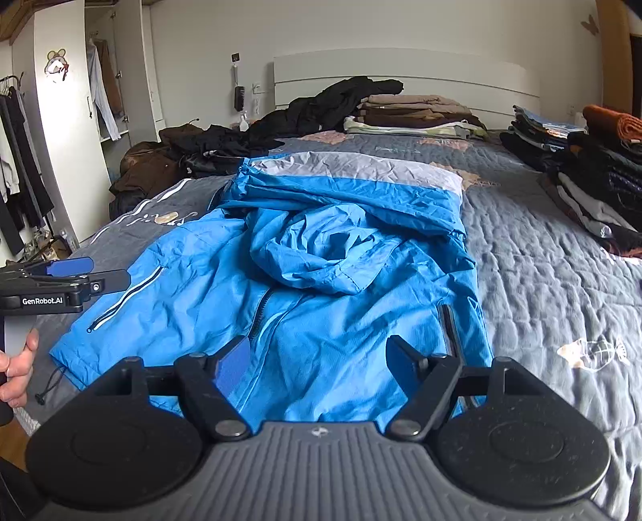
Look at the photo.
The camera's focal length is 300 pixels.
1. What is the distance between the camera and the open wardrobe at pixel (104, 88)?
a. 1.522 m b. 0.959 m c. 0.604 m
a
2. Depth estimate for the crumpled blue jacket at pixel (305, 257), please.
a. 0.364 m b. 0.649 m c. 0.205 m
a
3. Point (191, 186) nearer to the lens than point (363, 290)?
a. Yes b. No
b
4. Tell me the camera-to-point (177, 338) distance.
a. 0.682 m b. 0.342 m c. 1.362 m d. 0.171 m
b
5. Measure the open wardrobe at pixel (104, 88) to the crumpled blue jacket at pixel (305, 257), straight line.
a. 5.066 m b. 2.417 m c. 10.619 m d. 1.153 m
b
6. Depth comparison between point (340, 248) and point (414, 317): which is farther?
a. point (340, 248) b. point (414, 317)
a
